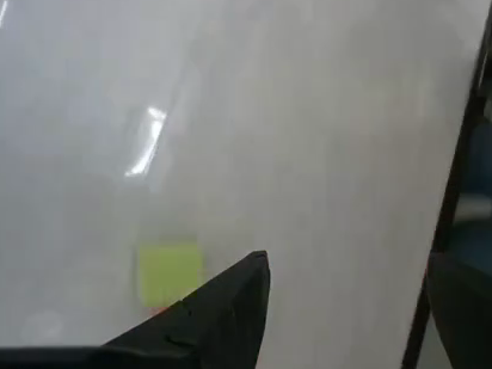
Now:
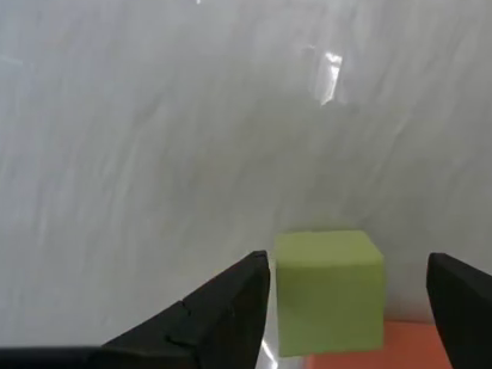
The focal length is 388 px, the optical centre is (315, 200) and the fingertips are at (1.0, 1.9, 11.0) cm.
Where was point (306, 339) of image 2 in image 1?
[157, 294]
